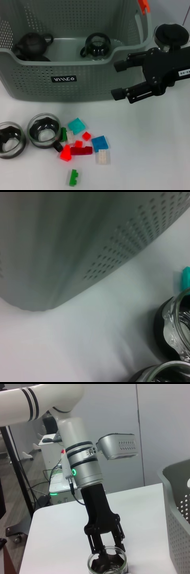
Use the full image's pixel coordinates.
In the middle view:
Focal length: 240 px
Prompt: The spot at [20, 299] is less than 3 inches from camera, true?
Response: Nope.

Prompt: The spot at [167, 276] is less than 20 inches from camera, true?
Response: Yep.

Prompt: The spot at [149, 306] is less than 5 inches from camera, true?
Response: Nope.

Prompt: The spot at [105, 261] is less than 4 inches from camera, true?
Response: Nope.

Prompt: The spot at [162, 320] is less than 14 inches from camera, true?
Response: Yep.

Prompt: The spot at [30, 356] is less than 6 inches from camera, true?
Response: Nope.

